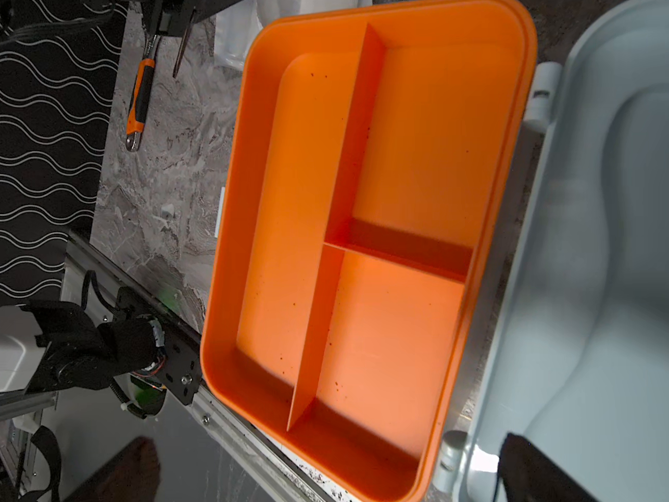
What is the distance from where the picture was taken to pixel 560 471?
76mm

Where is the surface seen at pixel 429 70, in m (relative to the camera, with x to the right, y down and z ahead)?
(0.048, -0.085, 0.179)

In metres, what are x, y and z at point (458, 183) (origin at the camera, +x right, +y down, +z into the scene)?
(0.060, -0.031, 0.171)

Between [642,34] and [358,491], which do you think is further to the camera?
[358,491]

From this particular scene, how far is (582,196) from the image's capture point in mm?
146

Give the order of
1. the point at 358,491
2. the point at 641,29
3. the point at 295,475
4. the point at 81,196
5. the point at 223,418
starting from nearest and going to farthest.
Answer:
1. the point at 641,29
2. the point at 358,491
3. the point at 295,475
4. the point at 223,418
5. the point at 81,196

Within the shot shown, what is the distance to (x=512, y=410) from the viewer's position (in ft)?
0.52

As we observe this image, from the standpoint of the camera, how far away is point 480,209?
0.541 feet

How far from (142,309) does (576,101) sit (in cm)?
51.4

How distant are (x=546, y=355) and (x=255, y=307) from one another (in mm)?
173

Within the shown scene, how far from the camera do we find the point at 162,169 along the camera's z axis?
1.561 feet

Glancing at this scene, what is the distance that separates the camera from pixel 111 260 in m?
0.55

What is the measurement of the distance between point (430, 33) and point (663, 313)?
5.98 inches

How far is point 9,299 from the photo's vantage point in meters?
0.60

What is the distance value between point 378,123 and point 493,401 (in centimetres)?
14.3

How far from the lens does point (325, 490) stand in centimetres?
33.5

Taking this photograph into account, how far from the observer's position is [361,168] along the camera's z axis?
0.655ft

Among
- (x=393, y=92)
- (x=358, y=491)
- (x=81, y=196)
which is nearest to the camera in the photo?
(x=358, y=491)

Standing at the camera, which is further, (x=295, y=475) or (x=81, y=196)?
(x=81, y=196)

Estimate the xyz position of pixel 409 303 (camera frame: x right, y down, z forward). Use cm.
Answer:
(3.9, 2.5, 18.1)

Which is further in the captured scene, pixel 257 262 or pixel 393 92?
pixel 257 262

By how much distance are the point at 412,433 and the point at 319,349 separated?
0.07 meters

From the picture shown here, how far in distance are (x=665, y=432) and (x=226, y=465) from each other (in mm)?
406
